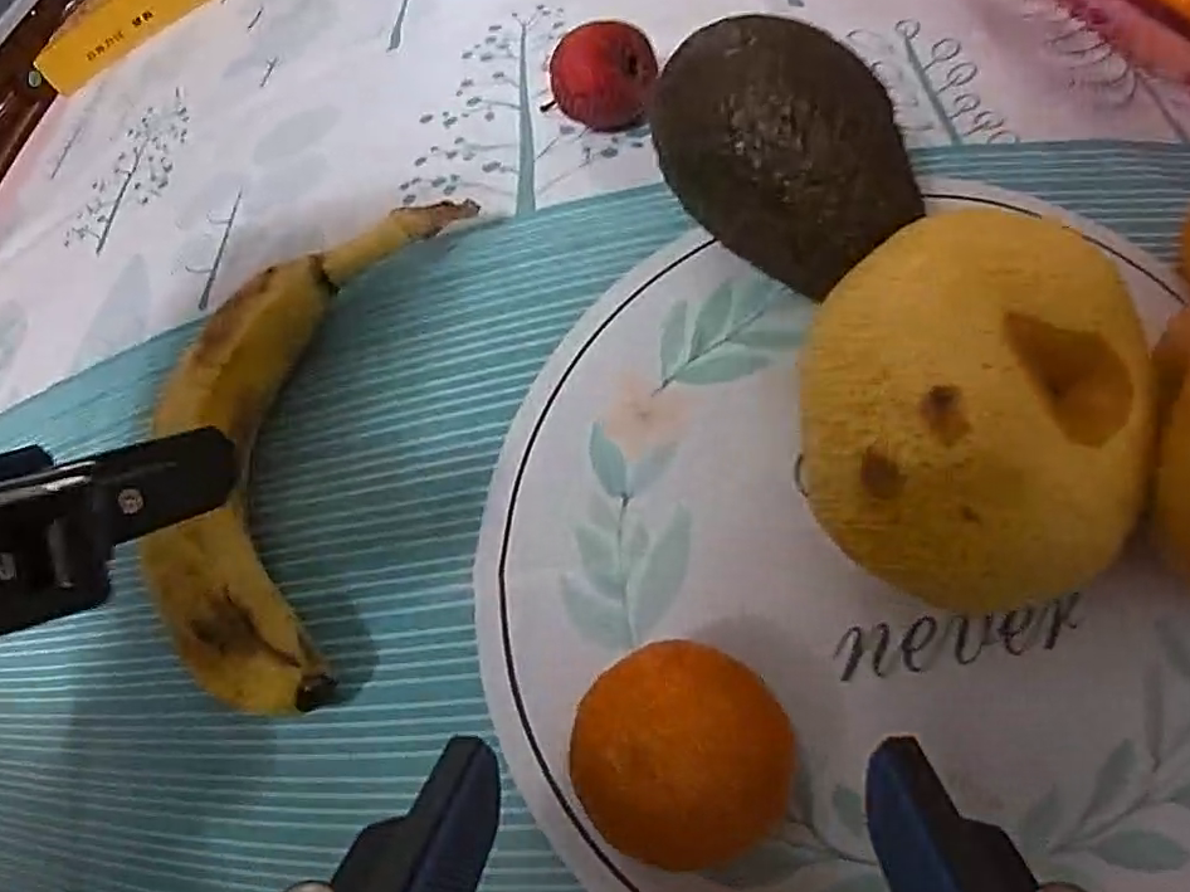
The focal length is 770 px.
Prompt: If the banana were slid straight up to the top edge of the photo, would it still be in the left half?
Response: yes

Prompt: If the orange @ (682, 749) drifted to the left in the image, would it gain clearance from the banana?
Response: no

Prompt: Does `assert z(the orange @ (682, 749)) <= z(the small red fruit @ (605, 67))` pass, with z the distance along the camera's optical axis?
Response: yes

